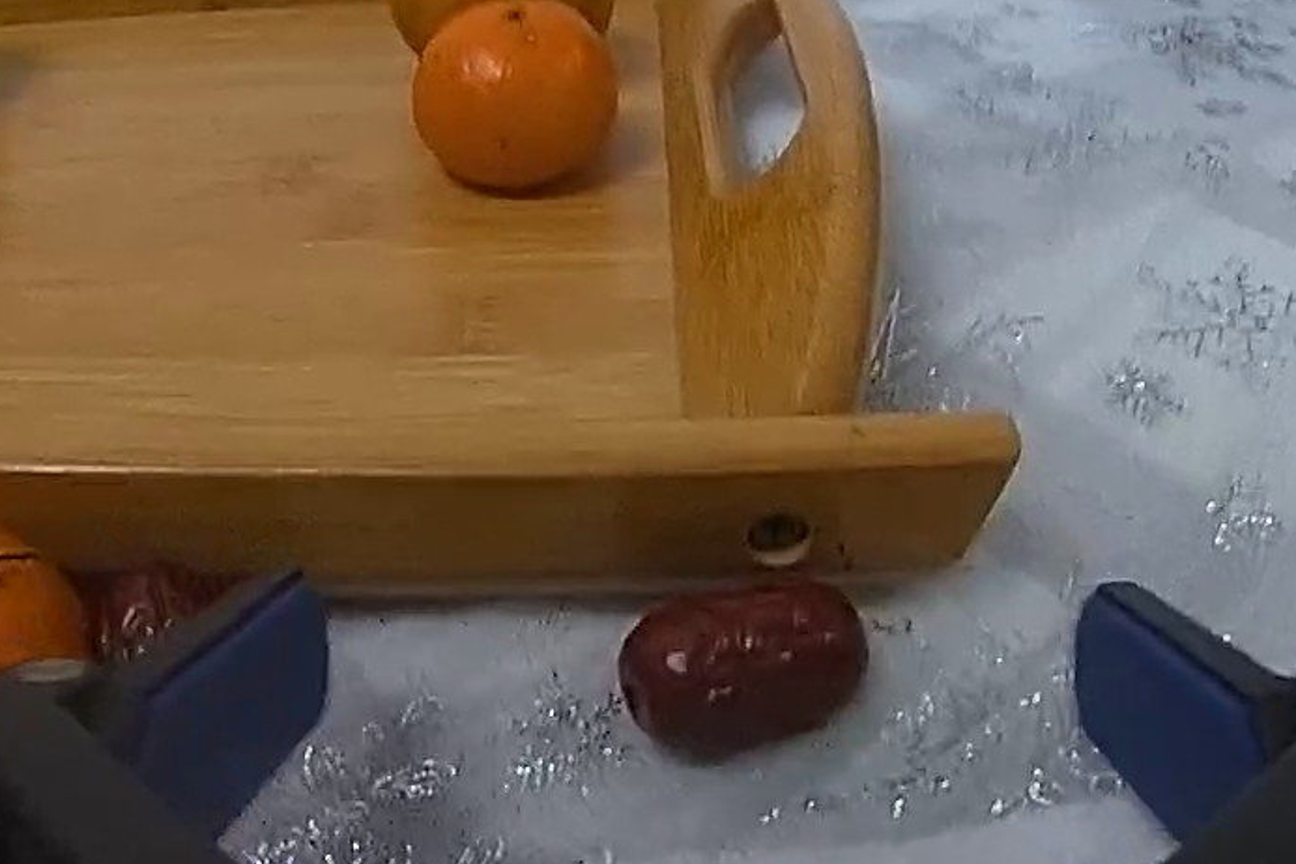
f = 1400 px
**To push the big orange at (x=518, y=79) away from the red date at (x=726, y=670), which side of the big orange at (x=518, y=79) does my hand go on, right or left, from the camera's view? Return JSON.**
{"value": "right"}

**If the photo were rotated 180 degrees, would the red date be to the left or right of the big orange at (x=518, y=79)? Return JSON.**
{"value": "left"}

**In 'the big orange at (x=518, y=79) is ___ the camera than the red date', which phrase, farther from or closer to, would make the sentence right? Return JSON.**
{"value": "farther from"}

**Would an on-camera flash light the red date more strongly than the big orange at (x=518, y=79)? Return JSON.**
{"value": "yes"}

